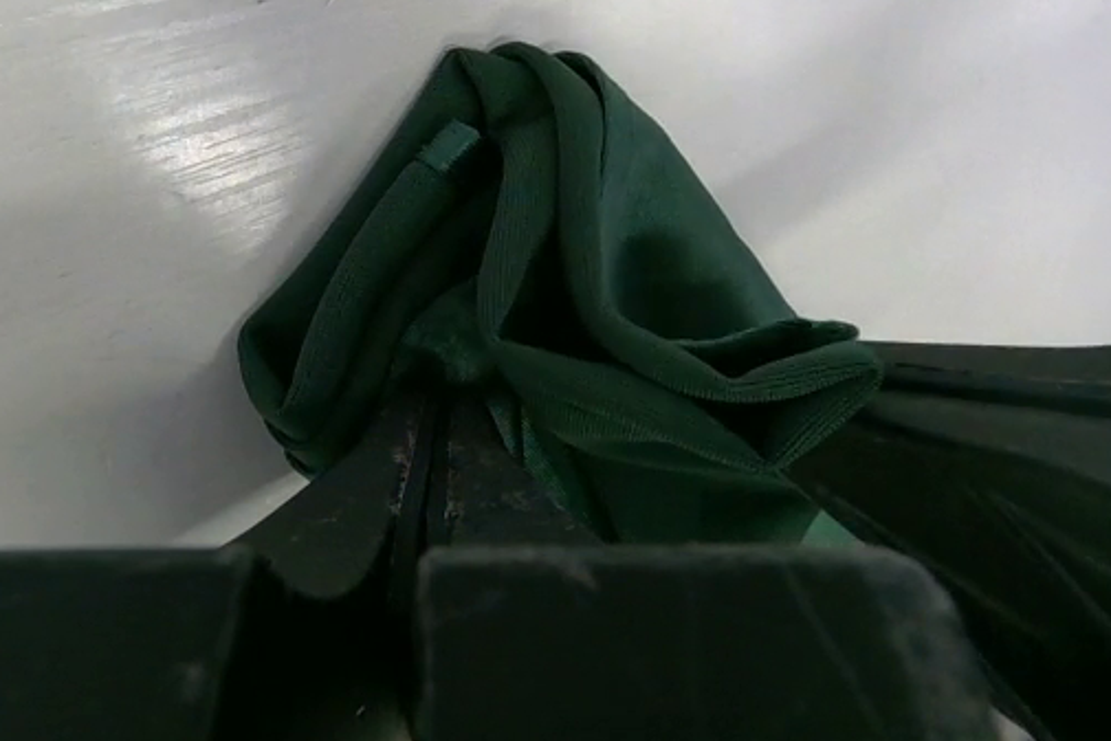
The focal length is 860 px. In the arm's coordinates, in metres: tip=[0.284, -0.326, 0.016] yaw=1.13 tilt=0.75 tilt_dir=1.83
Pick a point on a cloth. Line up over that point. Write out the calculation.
Cloth: at (529, 253)
Going straight down, the gripper lands at: (421, 383)
Gap right in the picture ≈ 0.003 m
Gap up in the picture ≈ 0.032 m
Picture right, in the arm's axes = (cos(yaw), sin(yaw)) = (cos(1.13), sin(1.13)) = (0.427, 0.904)
Picture up, in the arm's axes = (-sin(yaw), cos(yaw)) = (-0.904, 0.427)
Move = gap right × picture right + gap up × picture up = 0.003 × (0.427, 0.904) + 0.032 × (-0.904, 0.427) = (-0.028, 0.016) m
Goal = tip + move = (0.284, -0.326) + (-0.028, 0.016) = (0.256, -0.310) m
Length of the move = √((-0.028)² + 0.016²) = 0.032 m
Lined up to begin with (within 0.02 m)? 0.032 ≥ 0.02, so no
